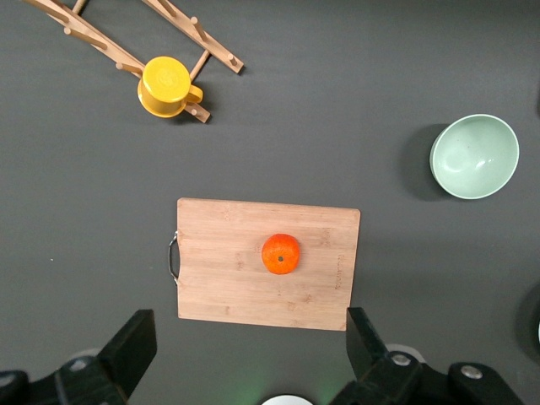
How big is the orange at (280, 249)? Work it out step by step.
True size: about 6.7 cm
Edges: (280, 234), (280, 273)
Apparent size = 273 - 234 = 39 px
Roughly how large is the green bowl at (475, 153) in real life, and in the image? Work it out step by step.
True size: about 13.0 cm
Edges: (453, 123), (498, 190)
Apparent size = sqrt((498 - 453)^2 + (190 - 123)^2) = 81 px
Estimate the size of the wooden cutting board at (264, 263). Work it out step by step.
True size: about 32.3 cm
Edges: (180, 258), (353, 270)
Apparent size = sqrt((353 - 180)^2 + (270 - 258)^2) = 173 px
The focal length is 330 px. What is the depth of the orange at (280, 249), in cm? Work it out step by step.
Depth = focal length * true size / apparent size = 330 * 6.7 / 39 = 56.7 cm
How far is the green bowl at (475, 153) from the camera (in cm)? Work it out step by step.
Depth = focal length * true size / apparent size = 330 * 13.0 / 81 = 53.0 cm
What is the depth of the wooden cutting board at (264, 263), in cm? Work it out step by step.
Depth = focal length * true size / apparent size = 330 * 32.3 / 173 = 61.6 cm
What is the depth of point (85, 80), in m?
0.570
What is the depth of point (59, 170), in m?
0.603
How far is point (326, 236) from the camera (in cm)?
59.1
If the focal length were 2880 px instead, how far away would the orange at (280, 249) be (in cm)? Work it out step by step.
Depth = focal length * true size / apparent size = 2880 * 6.7 / 39 = 494.8 cm
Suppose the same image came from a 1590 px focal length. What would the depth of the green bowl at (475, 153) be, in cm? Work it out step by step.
Depth = focal length * true size / apparent size = 1590 * 13.0 / 81 = 255.2 cm
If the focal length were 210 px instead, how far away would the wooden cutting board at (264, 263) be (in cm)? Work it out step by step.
Depth = focal length * true size / apparent size = 210 * 32.3 / 173 = 39.2 cm
